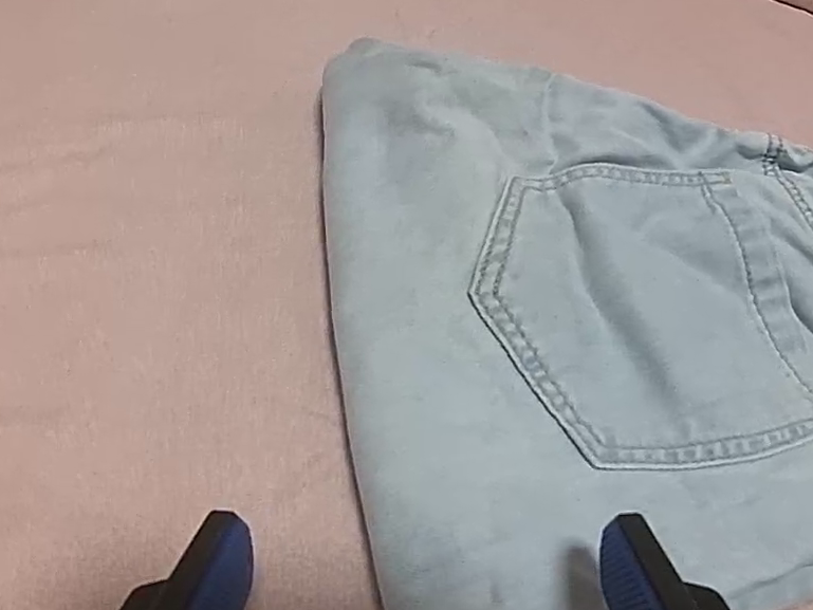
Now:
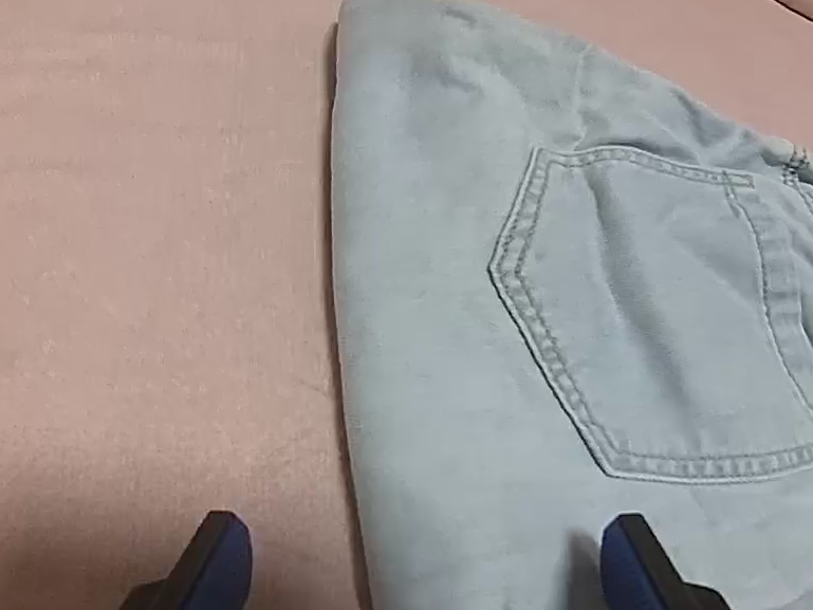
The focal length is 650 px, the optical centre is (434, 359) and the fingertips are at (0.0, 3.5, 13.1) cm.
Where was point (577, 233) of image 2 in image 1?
[554, 250]
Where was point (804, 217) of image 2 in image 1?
[784, 203]
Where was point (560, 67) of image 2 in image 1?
[527, 98]
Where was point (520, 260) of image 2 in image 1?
[497, 281]
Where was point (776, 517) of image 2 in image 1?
[766, 492]
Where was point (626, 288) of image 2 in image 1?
[606, 295]
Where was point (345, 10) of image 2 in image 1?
[327, 74]
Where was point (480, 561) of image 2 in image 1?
[468, 553]
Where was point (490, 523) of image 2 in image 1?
[478, 520]
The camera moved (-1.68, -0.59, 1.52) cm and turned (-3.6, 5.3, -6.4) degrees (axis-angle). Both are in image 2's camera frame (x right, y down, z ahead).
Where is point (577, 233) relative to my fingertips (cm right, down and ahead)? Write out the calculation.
Match in image 1: (554, 250)
Lens distortion: small
With the camera's turn undone = (554, 250) rotated by (3.6, -5.3, 6.4) degrees = (507, 220)
Parallax in x = 507 − 577 = -70 px
Pixels from centre = 507 − 434 = 73 px
Depth = (focal length × move right − pixels from centre × move ahead) / parallax = (650 × (-1.68) − 73 × 1.52) / (-70) = (-1092 − 110.96) / (-70) = -1202.96 / (-70) = 17.2 cm
Right of the camera ≈ 3.9 cm
Down from the camera ≈ -3.4 cm
Offset = (right, down, depth) − fingertips = (3.9, -3.4, 17.2) − (0.0, 3.5, 13.1) = (3.9, -6.9, 4.1) cm
Between the fingers? no
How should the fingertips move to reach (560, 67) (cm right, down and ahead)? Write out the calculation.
Match in image 1: (527, 98)
Lens distortion: significant, but it mostly cancels in the depth
With the camera's turn undone = (527, 98) rotated by (3.6, -5.3, 6.4) degrees = (499, 62)
Parallax in x = 499 − 560 = -61 px
Pixels from centre = 499 − 434 = 65 px
Depth = (focal length × move right − pixels from centre × move ahead) / parallax = (650 × (-1.68) − 65 × 1.52) / (-61) = (-1092 − 98.8) / (-61) = -1190.8 / (-61) = 19.5 cm
Right of the camera ≈ 4.2 cm
Down from the camera ≈ -9.6 cm
Offset = (right, down, depth) − fingertips = (4.2, -9.6, 19.5) − (0.0, 3.5, 13.1) = (4.2, -13.1, 6.4) cm
Between the fingers? no
